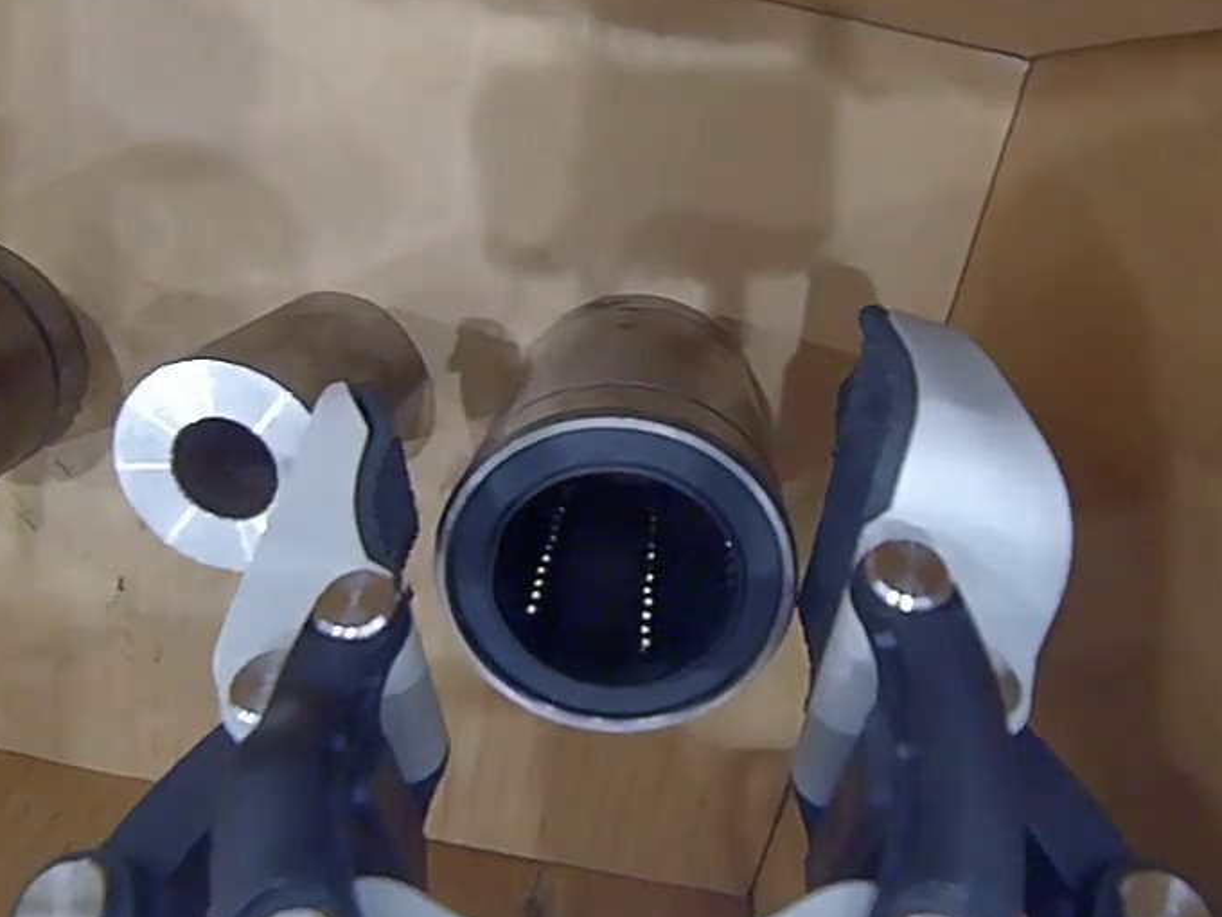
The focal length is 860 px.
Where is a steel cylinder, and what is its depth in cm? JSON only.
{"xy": [205, 437], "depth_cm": 14.2}
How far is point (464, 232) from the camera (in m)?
0.17
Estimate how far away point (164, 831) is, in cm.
7.6
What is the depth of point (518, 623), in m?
0.12
